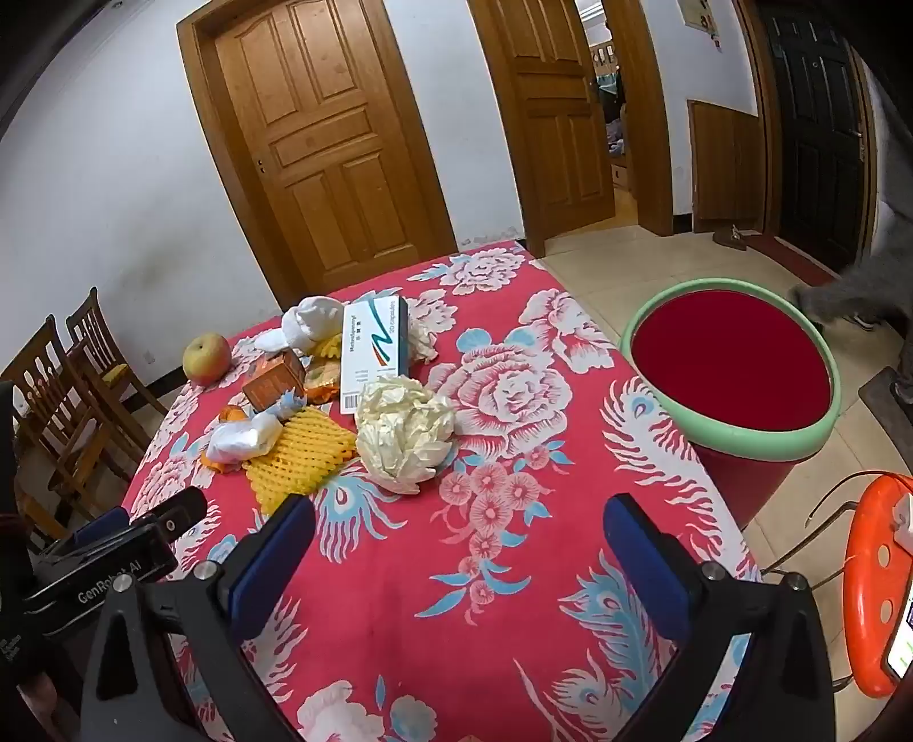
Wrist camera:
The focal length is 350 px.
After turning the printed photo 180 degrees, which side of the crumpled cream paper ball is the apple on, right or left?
Right
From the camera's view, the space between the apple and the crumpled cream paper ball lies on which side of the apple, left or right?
Right
